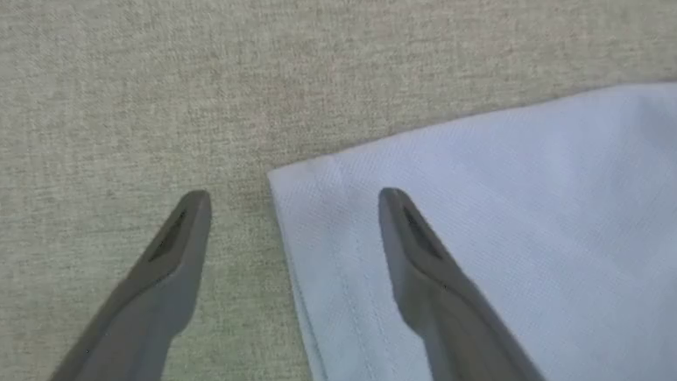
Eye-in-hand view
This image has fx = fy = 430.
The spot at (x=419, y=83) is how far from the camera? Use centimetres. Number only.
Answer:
13.1
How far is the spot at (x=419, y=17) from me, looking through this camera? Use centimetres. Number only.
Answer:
13.1
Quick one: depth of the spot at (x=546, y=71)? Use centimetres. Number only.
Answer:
13.5
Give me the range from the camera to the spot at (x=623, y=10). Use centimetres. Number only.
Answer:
13.7
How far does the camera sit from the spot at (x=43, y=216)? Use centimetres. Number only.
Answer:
12.2
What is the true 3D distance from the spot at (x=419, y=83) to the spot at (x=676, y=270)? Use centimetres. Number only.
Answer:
9.4
